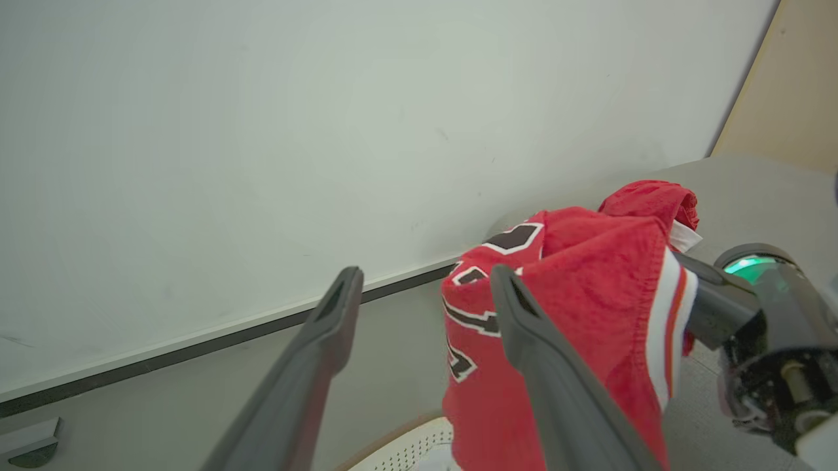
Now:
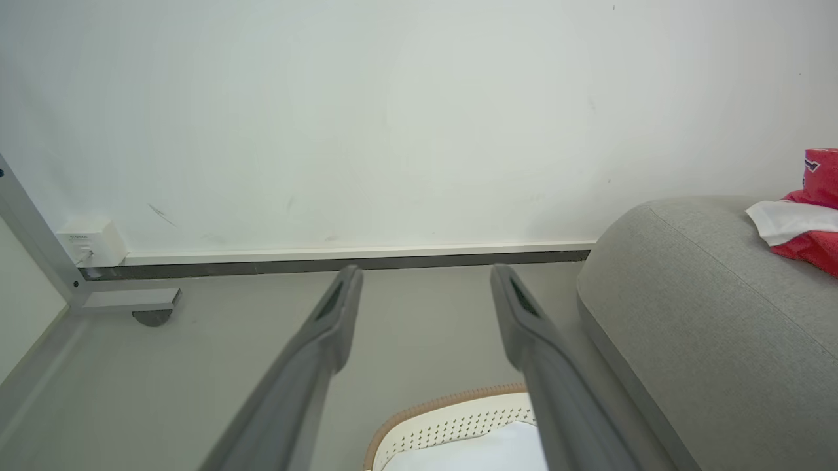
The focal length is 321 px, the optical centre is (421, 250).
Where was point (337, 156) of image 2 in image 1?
[207, 233]
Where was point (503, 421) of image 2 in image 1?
[426, 448]
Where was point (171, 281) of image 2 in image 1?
[47, 409]
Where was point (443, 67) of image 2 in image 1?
[294, 130]
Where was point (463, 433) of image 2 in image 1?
out of view
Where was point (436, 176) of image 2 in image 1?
[318, 227]
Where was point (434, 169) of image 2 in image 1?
[314, 222]
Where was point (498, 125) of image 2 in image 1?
[364, 170]
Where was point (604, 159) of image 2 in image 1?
[468, 179]
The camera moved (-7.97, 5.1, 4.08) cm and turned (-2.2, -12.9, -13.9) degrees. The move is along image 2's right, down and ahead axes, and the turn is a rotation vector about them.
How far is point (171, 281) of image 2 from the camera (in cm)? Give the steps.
Match in image 1: (47, 409)
Lens distortion: too large to triangulate
Estimated depth ~ 73.4 cm
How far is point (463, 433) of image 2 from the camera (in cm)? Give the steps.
Match in image 1: out of view, so can't triangulate
Estimated depth ~ 47.8 cm
